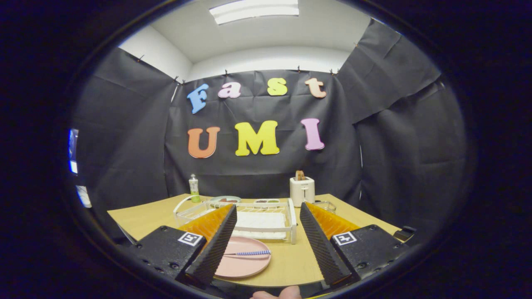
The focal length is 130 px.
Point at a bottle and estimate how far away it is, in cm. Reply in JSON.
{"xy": [194, 189], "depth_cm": 70.1}
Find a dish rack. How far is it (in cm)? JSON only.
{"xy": [266, 216], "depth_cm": 50.0}
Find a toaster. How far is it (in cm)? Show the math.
Pixel: (302, 190)
Edges: (289, 192), (314, 191)
Apparent size = √((314 - 289)² + (192 - 191)²) = 25 px
Actual size ≈ 12.9 cm
Depth = focal length × actual size / apparent size = 130 × 12.9 / 25 = 67.1 cm
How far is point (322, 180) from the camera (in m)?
0.993
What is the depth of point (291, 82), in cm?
112.9
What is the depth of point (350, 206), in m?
0.505
